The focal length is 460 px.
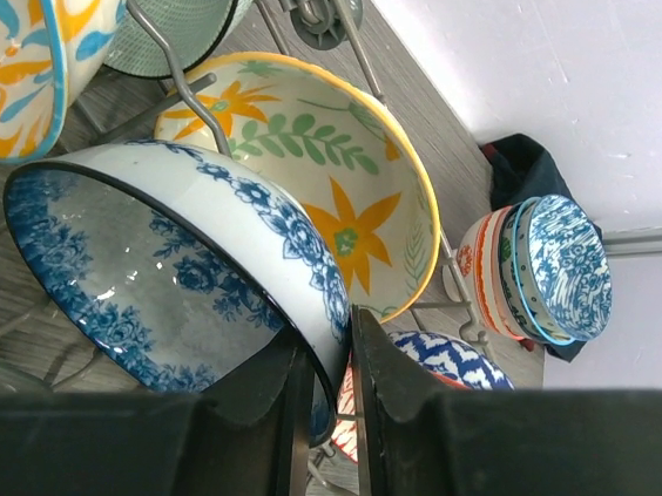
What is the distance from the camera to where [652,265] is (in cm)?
62.6

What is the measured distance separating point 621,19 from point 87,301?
428 millimetres

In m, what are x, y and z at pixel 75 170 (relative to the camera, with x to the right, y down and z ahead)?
(-0.058, -0.018, 0.106)

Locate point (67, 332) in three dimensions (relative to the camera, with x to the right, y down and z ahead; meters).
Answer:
(-0.102, 0.033, 0.178)

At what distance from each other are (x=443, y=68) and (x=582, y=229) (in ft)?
0.654

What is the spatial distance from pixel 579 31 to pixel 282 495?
0.441m

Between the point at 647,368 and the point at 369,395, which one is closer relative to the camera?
the point at 369,395

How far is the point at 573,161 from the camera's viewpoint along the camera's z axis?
53.7 centimetres

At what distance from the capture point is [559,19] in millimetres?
378

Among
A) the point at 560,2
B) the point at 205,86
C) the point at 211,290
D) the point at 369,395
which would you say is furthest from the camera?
the point at 560,2

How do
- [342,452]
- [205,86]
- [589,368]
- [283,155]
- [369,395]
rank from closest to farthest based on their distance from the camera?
[369,395] → [205,86] → [283,155] → [342,452] → [589,368]

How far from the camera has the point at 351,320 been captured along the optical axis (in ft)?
0.420

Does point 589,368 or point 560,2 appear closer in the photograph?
point 560,2

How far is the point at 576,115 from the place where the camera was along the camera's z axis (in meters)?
0.470

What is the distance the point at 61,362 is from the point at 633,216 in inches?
26.60

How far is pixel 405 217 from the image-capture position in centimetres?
18.5

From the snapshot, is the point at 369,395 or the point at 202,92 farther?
the point at 202,92

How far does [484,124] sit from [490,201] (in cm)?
8.5

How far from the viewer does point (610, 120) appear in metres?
0.464

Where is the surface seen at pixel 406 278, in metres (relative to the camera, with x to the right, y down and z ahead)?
(0.030, 0.012, 0.182)

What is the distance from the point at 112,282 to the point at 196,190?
91mm

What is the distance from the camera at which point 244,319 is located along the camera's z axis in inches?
7.30

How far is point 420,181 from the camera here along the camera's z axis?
0.491 ft
